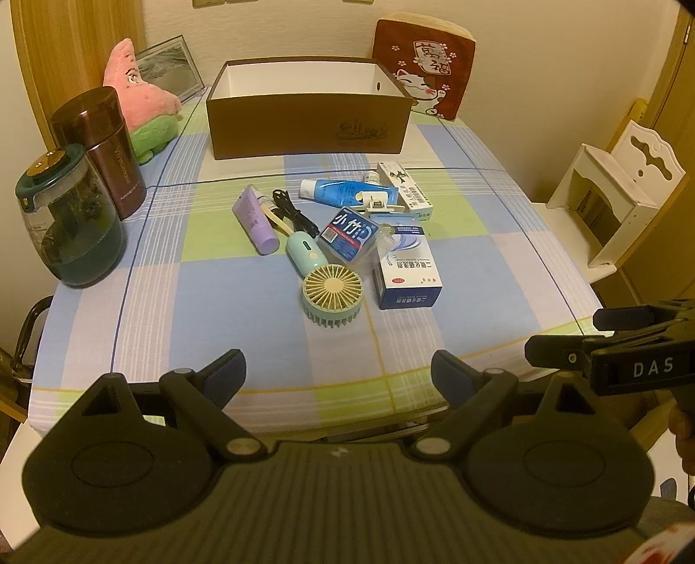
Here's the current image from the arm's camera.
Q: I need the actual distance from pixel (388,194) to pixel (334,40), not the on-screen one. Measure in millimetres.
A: around 579 millimetres
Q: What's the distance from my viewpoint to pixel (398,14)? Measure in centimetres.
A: around 59.4 centimetres
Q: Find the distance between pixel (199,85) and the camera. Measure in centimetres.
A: around 68.9 centimetres
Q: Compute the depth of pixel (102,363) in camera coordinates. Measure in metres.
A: around 0.280 metres
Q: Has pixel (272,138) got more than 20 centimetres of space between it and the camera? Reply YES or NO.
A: YES
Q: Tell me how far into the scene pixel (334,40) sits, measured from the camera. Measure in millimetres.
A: around 708 millimetres
